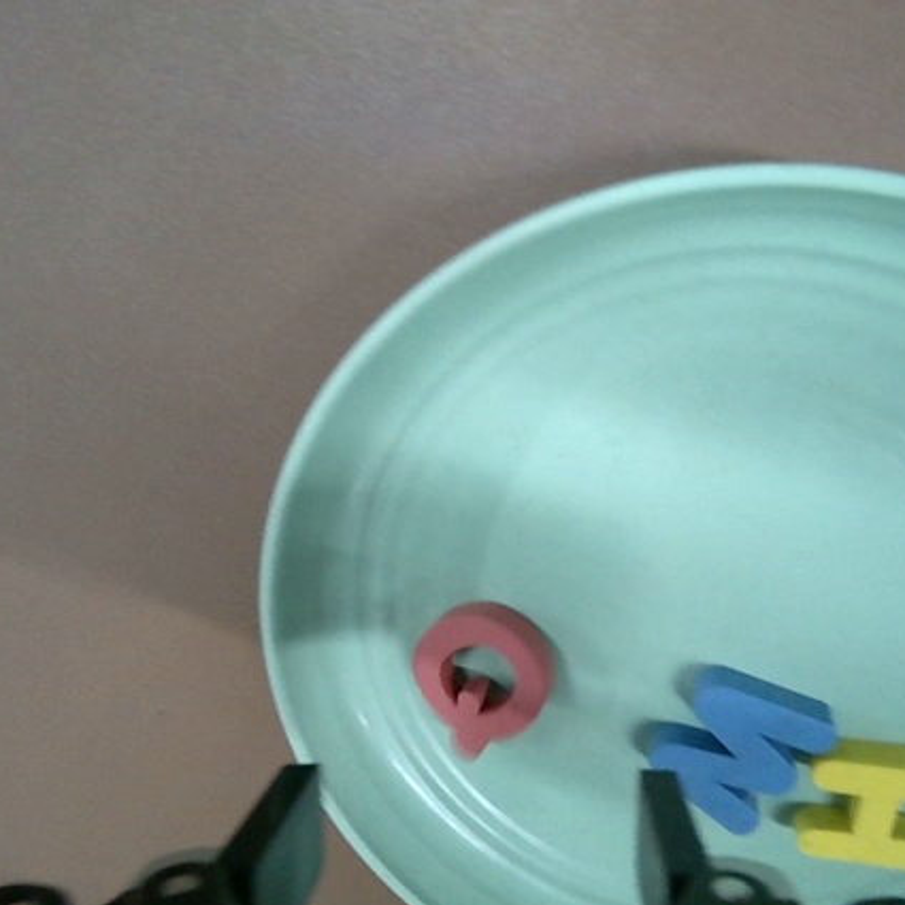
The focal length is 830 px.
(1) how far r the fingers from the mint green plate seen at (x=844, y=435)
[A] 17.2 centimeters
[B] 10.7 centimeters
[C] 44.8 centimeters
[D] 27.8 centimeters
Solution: [B] 10.7 centimeters
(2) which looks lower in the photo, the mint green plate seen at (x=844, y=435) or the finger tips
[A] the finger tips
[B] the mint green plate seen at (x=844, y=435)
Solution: [A] the finger tips
